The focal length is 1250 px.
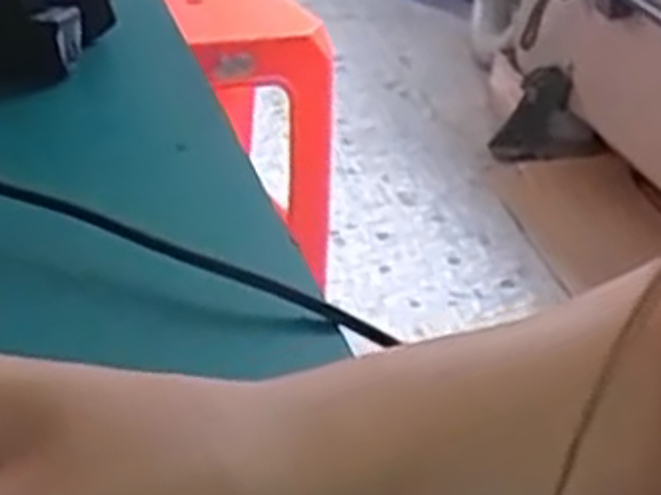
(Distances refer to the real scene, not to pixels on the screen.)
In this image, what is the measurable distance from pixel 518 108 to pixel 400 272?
0.55m

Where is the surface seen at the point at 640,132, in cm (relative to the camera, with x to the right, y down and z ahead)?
(53.3, -20.0, 227.5)

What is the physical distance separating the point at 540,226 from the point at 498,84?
342 millimetres

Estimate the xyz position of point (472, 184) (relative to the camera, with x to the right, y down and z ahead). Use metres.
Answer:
(0.246, -0.111, 2.260)

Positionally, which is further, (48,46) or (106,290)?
(48,46)

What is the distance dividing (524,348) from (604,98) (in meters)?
2.06

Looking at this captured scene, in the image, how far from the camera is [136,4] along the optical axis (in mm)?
637

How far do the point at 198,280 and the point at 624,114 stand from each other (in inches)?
76.66

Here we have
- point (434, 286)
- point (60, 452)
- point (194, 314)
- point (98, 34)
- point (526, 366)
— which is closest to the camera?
point (60, 452)

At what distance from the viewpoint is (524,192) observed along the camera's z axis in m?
2.28

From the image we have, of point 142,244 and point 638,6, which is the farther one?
point 638,6

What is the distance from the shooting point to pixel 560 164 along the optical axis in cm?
230.6

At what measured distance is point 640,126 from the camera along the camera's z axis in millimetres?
2272

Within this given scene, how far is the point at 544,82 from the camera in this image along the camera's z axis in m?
2.29

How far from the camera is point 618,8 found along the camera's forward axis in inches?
86.29

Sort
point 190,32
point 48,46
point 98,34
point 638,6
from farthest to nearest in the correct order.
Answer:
point 638,6 → point 190,32 → point 98,34 → point 48,46

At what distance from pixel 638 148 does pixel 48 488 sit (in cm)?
217.9

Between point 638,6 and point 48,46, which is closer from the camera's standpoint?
point 48,46

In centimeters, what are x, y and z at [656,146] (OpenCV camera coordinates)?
(55.9, -17.5, 227.2)

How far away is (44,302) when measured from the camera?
17.10 inches

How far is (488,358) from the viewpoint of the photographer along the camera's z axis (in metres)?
0.28

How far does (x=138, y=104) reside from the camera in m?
0.55

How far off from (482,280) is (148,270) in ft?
5.17
